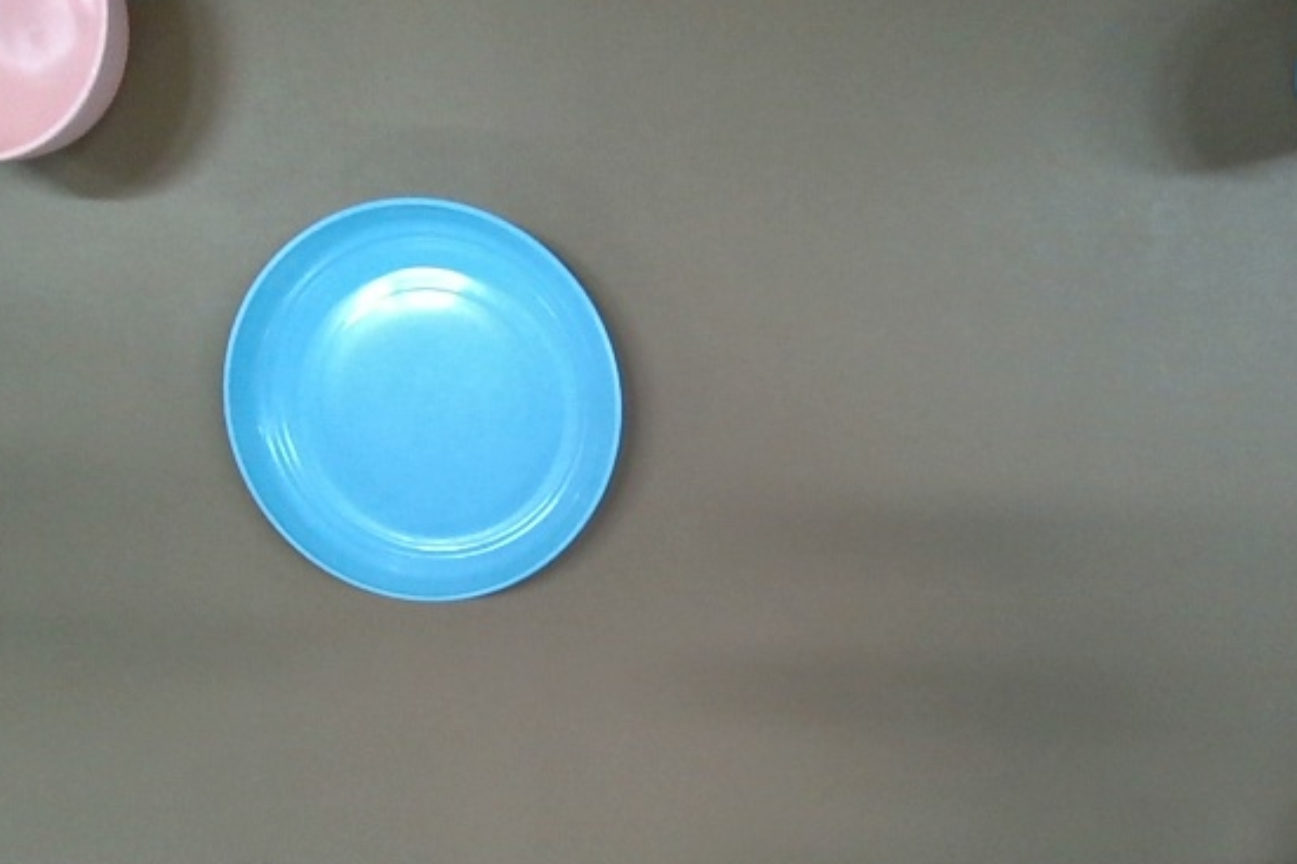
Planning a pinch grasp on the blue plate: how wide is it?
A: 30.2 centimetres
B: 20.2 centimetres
B
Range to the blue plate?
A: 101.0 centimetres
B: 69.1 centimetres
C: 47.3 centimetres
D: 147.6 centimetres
C
